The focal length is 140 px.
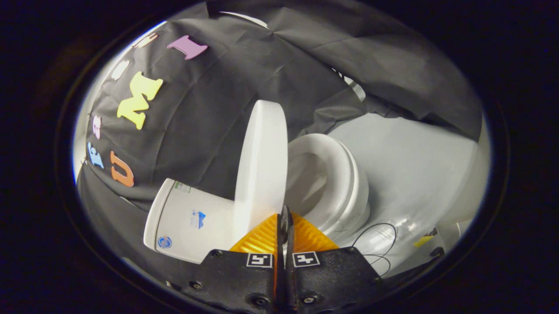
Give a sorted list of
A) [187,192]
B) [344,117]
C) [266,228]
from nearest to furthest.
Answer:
[266,228], [187,192], [344,117]

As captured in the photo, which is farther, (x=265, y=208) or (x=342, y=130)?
(x=342, y=130)

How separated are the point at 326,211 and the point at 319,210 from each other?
1.8cm

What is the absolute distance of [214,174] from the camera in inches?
39.58

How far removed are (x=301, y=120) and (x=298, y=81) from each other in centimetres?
34.1

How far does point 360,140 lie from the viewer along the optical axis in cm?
75.8

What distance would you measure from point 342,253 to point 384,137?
77.8cm

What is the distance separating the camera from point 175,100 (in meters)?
0.592

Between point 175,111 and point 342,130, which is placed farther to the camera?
point 342,130

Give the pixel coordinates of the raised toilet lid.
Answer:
(261, 165)

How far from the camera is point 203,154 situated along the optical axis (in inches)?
34.84

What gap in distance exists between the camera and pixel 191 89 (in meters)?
0.611

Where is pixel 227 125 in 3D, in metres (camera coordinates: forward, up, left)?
(0.856, 0.254, 0.368)

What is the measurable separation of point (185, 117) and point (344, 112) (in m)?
1.100

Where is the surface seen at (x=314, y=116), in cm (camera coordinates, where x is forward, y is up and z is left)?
(101.8, 37.1, -23.9)

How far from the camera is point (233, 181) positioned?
1111 mm

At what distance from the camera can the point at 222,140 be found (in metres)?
0.901

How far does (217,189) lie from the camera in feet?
3.575
